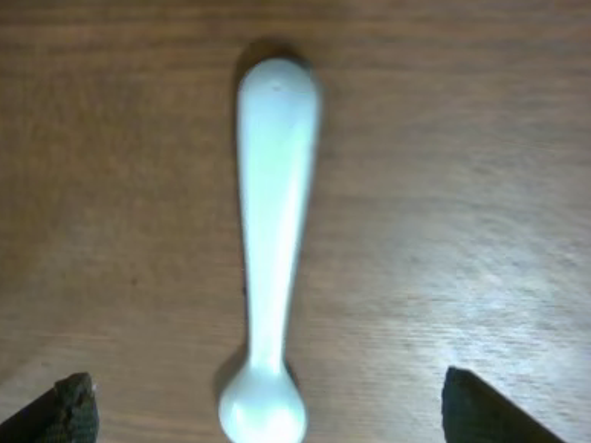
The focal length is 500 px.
How much distance lies between pixel (393, 26) and pixel (104, 202), point to point in cm?
10
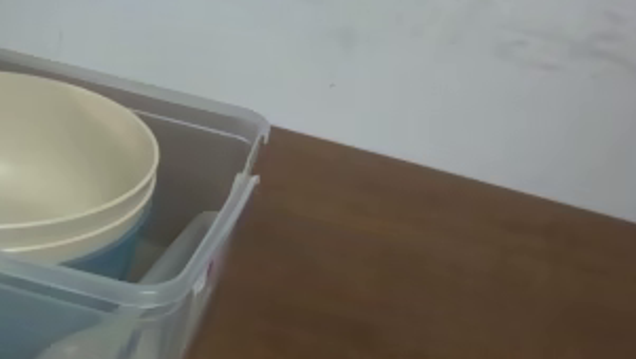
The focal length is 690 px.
How much distance lies between pixel (571, 277) and pixel (201, 144), point to point in cm?
29
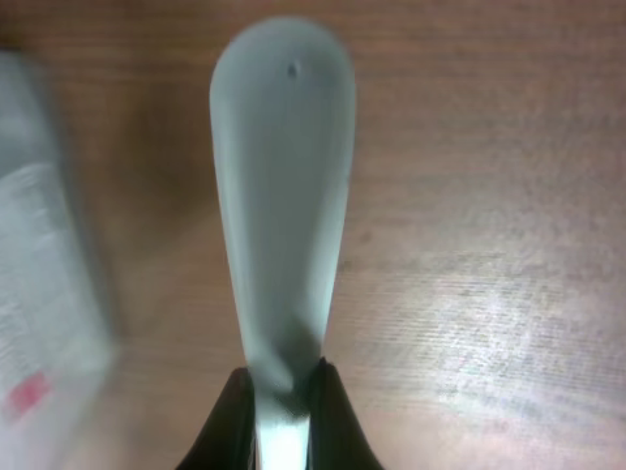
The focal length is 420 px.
How much distance lies between pixel (584, 223) and pixel (58, 31), point to point in cm?
23
